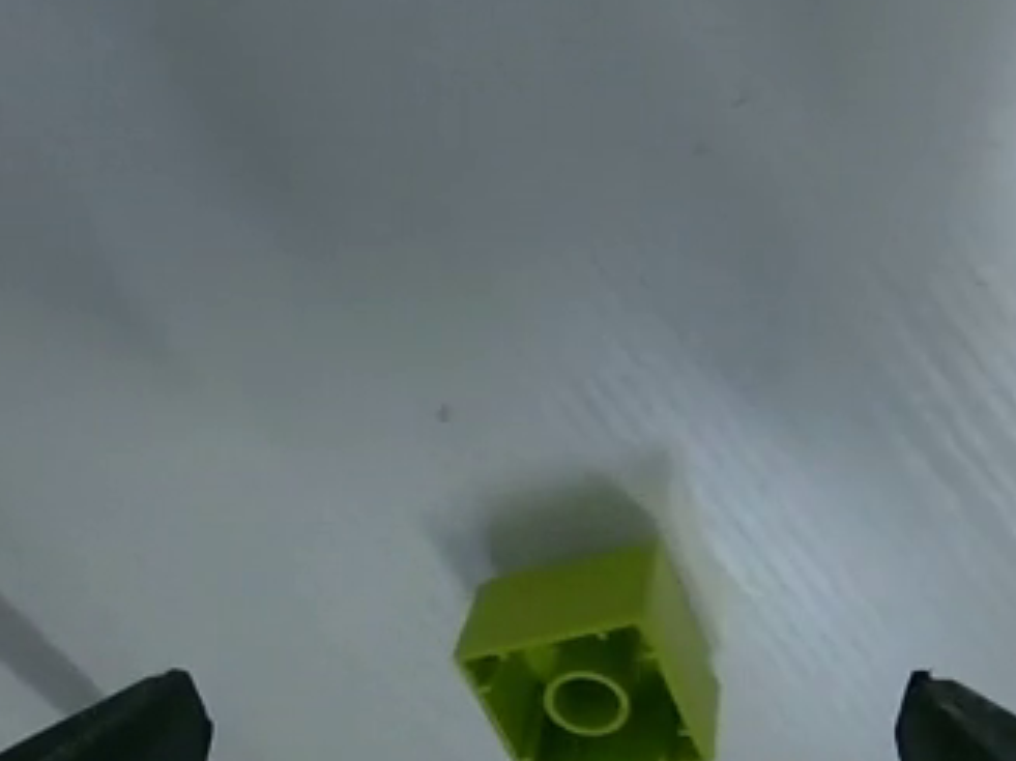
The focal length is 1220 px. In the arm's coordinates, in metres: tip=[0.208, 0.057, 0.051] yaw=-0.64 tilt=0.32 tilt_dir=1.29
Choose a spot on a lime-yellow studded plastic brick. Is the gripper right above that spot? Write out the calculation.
Lime-yellow studded plastic brick: pixel (579, 653)
Where the gripper would land: (591, 503)
Error right in the image ≈ 0.000 m
Error up in the image ≈ -0.017 m
Image right, in the arm's axes = (cos(yaw), sin(yaw)) = (cos(-0.64), sin(-0.64)) = (0.802, -0.597)
Image up, in the arm's axes = (-sin(yaw), cos(yaw)) = (0.597, 0.802)
Move = error right × image right + error up × image up = 0.000 × (0.802, -0.597) + (-0.017) × (0.597, 0.802) = (-0.010, -0.014) m
New position = tip + move = (0.208, 0.057) + (-0.010, -0.014) = (0.198, 0.043) m
Distance to move = √((-0.010)² + (-0.014)²) = 0.017 m
Lined up (within 0.02 m)? 0.017 < 0.02, so yes
